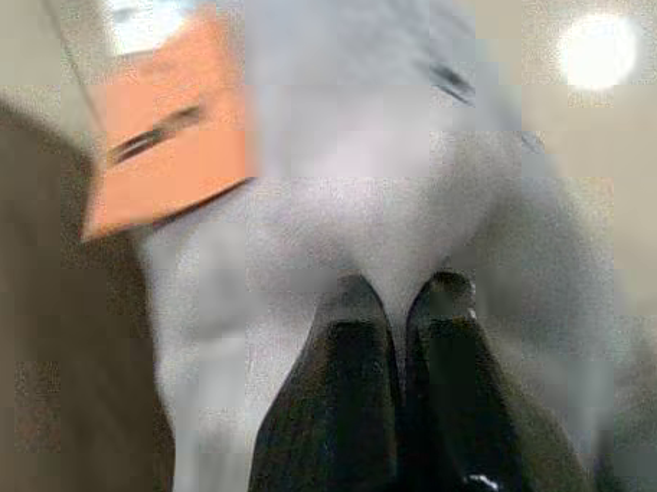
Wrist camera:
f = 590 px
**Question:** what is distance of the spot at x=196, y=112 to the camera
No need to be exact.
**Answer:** 144 mm

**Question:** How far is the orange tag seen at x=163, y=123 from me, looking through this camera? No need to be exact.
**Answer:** 151 mm

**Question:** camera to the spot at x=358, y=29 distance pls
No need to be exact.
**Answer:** 133 mm

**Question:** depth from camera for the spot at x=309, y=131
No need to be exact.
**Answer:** 113 mm

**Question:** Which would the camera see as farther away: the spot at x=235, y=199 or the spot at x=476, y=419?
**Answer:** the spot at x=235, y=199

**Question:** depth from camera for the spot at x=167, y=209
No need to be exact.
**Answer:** 136 mm

